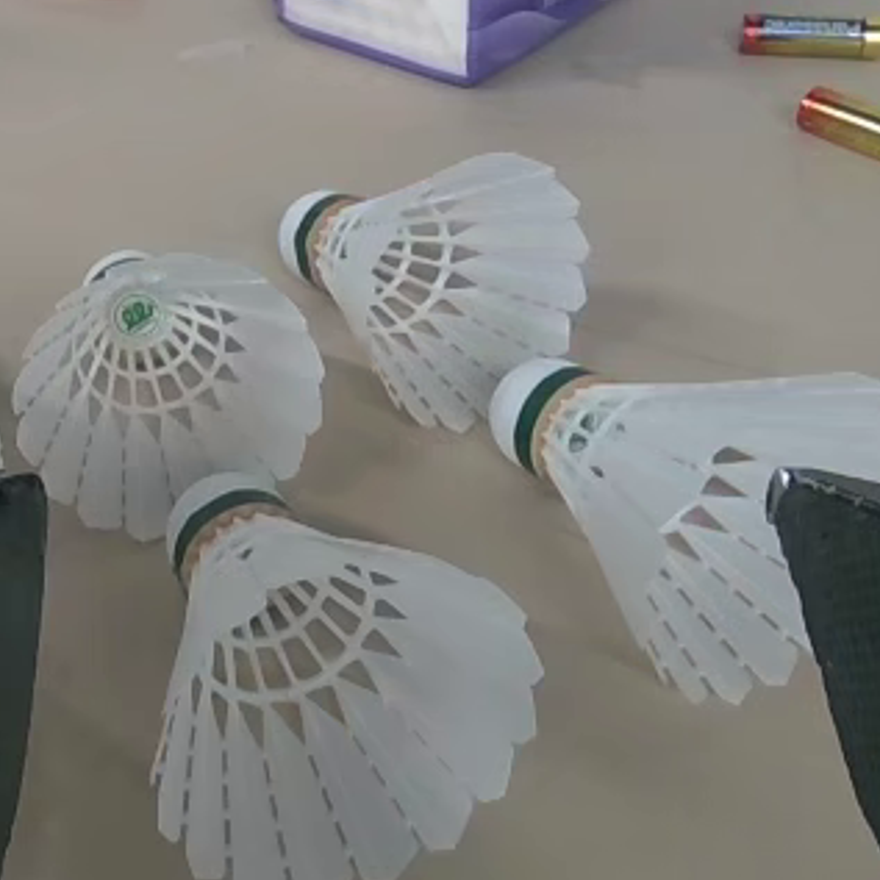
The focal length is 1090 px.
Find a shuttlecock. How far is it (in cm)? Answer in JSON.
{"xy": [351, 684], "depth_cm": 17.9}
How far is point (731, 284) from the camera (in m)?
0.278
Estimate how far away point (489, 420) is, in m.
0.244
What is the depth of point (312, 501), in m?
0.233
